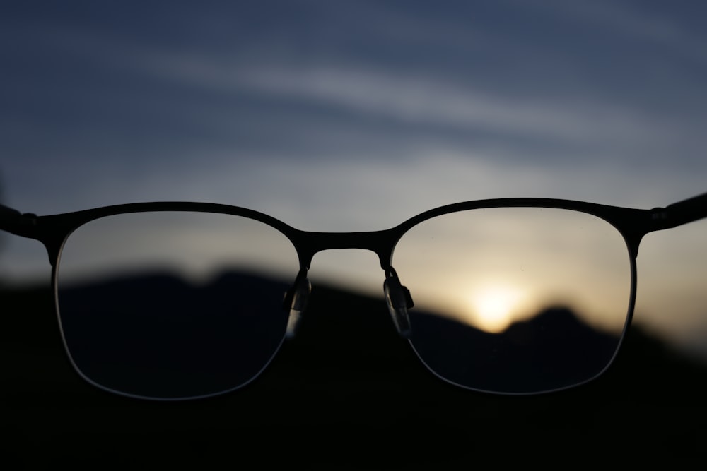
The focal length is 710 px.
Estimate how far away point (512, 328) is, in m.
0.150
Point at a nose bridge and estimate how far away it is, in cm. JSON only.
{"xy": [346, 242], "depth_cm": 15.3}
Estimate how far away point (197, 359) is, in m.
0.148
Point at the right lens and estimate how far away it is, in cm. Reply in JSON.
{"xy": [515, 296], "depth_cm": 15.5}
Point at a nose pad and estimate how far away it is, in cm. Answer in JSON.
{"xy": [398, 303], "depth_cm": 15.0}
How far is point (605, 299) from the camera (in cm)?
15.4
